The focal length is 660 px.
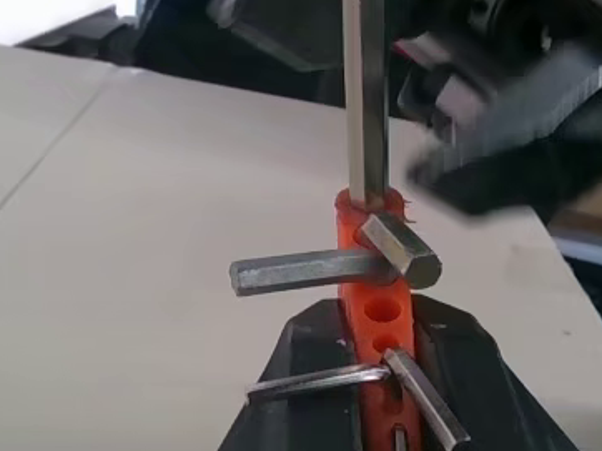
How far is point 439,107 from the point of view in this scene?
0.150m

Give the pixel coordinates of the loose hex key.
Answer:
(365, 30)

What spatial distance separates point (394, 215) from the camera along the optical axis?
0.087 metres

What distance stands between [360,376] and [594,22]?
0.089 meters

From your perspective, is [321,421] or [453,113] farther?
[453,113]

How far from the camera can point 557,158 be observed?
0.367ft

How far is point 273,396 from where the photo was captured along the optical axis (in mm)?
68

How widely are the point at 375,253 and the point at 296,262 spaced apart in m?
0.010

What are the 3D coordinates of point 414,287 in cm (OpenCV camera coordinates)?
(1.4, 0.8, 8.1)

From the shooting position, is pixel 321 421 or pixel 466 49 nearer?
pixel 321 421

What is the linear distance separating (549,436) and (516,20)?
101mm

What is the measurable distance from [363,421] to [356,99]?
4.0 cm

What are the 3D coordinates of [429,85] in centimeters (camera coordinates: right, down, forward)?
(2.9, -3.2, 15.1)

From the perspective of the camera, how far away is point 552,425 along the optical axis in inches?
2.65

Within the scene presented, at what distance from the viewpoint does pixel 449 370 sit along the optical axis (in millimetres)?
73

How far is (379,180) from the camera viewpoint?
0.288ft

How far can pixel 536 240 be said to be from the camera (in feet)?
1.639
